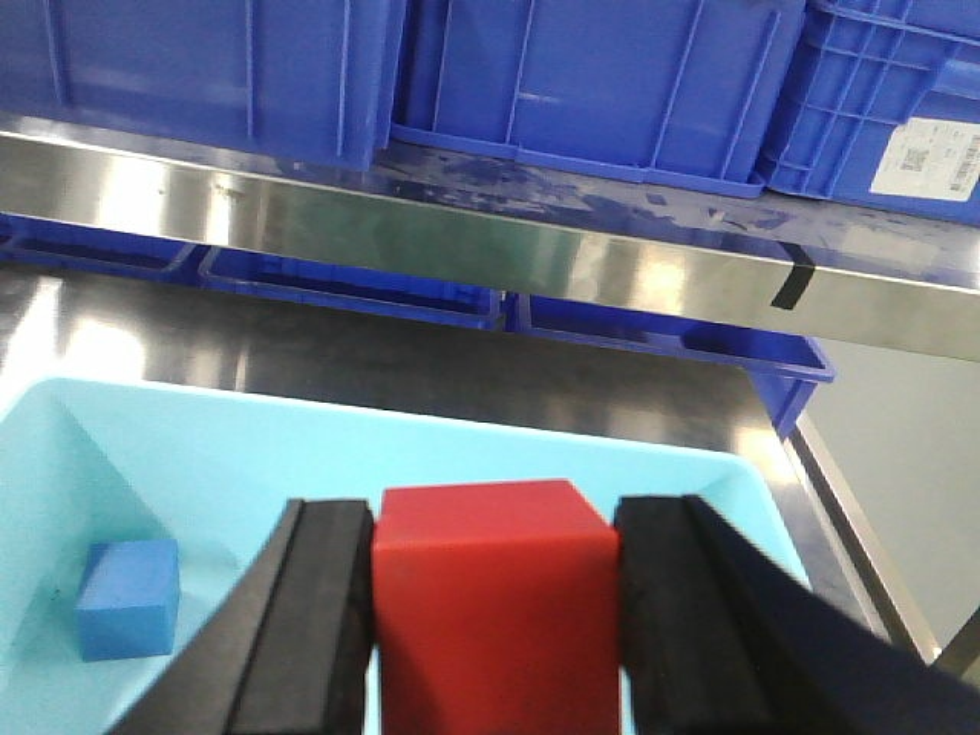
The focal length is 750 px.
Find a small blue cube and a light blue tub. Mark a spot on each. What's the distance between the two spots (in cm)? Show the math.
Small blue cube: pixel (127, 604), depth ≈ 30.5 cm
Light blue tub: pixel (103, 460), depth ≈ 33.6 cm
Difference in the image plane ≈ 5.9 cm
Depth difference = 33.6 − 30.5 = 3.1 cm
Total distance = √(difference in the image plane² + depth difference²) = √(5.9² + 3.1²) = 6.7 cm
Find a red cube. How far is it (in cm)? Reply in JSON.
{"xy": [495, 574], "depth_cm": 9.7}
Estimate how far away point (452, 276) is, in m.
0.55
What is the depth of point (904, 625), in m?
0.97
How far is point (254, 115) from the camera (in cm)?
55.4
